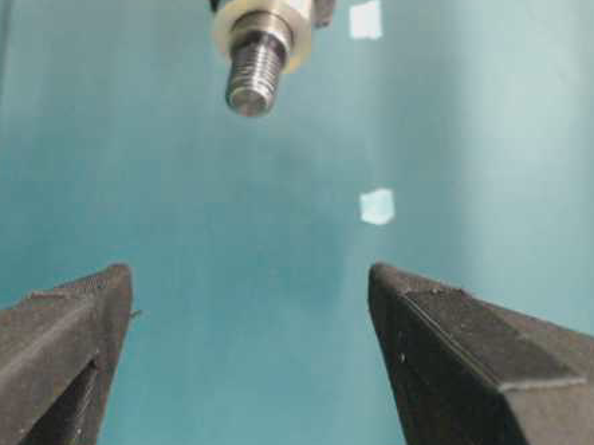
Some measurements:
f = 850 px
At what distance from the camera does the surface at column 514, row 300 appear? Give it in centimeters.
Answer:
29.4 cm
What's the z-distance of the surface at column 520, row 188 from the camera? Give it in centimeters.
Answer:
30.8 cm
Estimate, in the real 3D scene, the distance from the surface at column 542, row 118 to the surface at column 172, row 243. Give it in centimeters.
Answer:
14.4 cm
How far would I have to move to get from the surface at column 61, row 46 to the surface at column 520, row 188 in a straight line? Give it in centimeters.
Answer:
18.6 cm
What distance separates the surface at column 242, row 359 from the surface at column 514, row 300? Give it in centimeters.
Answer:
9.5 cm
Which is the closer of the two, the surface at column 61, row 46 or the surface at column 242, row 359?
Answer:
the surface at column 242, row 359
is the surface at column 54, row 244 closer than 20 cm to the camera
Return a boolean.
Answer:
false
